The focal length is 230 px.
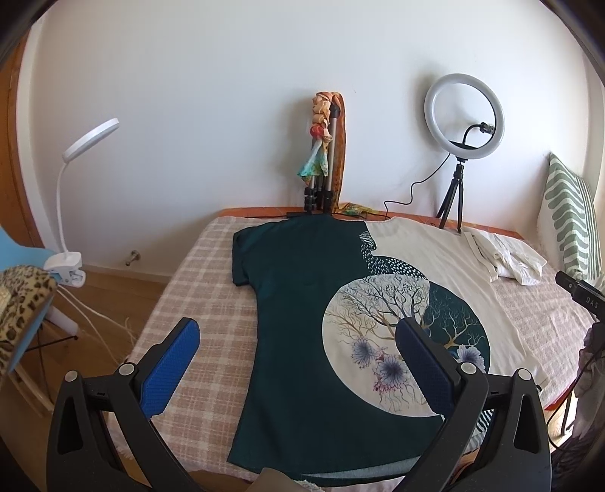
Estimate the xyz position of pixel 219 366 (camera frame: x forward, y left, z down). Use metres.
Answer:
(0.266, 0.103, 0.151)

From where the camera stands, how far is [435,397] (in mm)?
61

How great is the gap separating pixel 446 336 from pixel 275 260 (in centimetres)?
33.0

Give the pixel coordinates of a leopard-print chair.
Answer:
[18, 298]

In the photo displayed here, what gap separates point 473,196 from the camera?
624 mm

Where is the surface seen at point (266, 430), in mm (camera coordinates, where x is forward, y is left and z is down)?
(195, 33, 193)

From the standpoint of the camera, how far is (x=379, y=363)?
265 mm

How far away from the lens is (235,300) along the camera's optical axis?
0.37 metres

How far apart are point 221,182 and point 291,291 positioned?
1.472 feet

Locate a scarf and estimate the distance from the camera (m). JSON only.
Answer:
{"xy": [321, 150], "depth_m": 0.530}

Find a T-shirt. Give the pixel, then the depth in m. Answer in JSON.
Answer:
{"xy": [303, 302], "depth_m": 0.357}

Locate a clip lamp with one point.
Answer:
(65, 268)

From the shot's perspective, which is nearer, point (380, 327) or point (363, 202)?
point (380, 327)

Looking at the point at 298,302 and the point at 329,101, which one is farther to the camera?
the point at 329,101

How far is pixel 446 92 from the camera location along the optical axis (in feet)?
1.47

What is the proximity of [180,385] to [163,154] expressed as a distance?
26.07 inches

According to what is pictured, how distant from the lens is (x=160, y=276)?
34.97 inches

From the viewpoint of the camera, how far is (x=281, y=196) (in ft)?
2.21

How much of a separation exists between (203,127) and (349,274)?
21.98 inches

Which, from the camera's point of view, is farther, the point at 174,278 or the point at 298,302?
the point at 174,278

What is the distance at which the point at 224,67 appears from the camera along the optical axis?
0.46 metres
